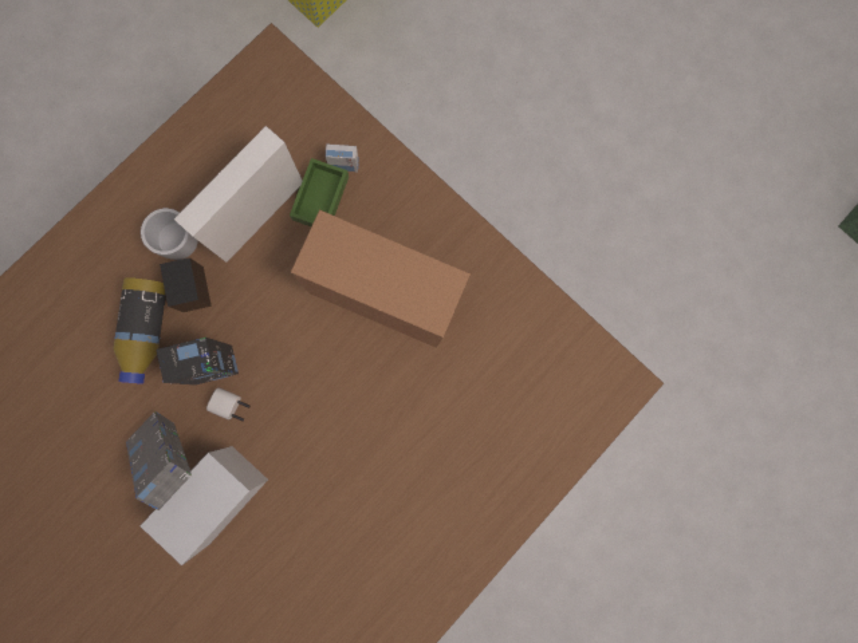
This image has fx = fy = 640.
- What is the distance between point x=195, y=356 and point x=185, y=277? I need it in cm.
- ~12.7 centimeters
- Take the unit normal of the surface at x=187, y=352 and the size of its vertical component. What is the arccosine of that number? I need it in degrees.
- ~0°
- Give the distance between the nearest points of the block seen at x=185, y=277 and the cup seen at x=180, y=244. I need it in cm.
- ~1.4 centimeters
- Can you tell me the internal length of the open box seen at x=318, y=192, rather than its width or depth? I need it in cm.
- ~7.6 centimeters
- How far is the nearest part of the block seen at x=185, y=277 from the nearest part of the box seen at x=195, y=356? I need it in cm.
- ~5.9 centimeters
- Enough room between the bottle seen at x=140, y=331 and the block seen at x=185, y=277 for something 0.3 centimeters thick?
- yes
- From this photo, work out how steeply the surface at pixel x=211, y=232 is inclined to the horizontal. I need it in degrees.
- ~90°
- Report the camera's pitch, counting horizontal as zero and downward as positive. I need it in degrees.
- ~83°
